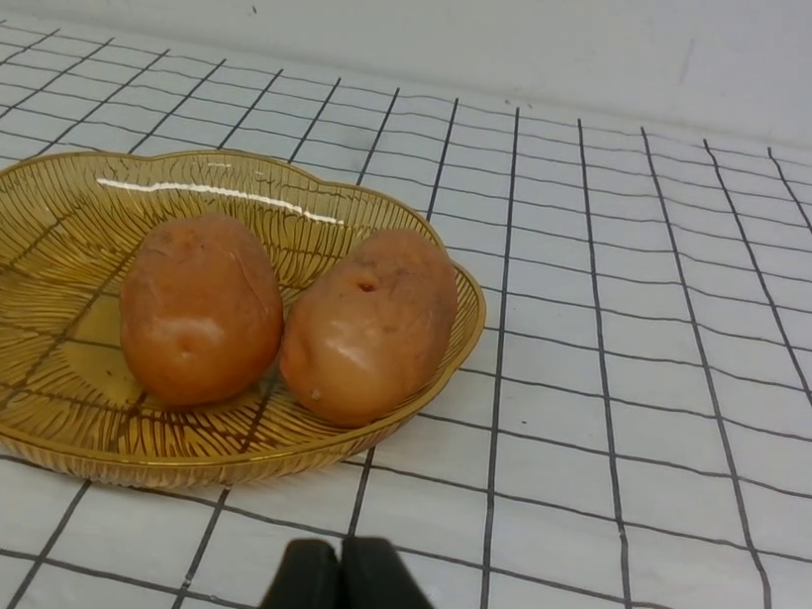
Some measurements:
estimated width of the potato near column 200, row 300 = 0.06 m.
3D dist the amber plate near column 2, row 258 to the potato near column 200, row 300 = 0.14 m.
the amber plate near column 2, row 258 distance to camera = 0.42 m.
